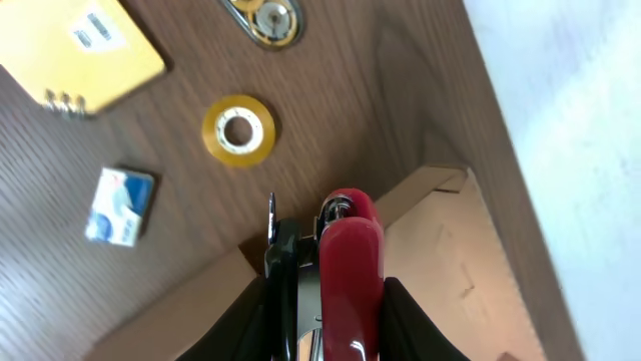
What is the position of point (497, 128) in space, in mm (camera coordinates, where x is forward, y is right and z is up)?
(377, 203, 61)

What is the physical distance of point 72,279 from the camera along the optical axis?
0.782 ft

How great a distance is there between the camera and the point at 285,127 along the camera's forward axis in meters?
0.28

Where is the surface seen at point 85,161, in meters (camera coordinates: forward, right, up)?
(0.233, -0.171, 0.014)

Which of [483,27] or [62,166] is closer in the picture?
[62,166]

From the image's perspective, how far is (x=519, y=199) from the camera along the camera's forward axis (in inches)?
16.02

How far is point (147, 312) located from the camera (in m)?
0.26

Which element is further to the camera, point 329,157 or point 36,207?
point 329,157

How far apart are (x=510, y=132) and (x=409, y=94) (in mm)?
152

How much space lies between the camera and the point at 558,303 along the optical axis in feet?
1.53

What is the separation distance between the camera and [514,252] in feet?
1.36

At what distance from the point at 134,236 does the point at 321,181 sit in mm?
157

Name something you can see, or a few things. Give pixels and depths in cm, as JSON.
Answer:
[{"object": "container", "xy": [452, 250], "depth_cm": 24.3}, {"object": "yellow spiral notebook", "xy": [81, 50], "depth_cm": 21.2}]

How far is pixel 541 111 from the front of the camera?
0.34 m

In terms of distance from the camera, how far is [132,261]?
25.2 centimetres

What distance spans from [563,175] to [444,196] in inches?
9.34

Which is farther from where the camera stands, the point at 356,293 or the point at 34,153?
the point at 34,153

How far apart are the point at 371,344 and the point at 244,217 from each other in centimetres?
21.4
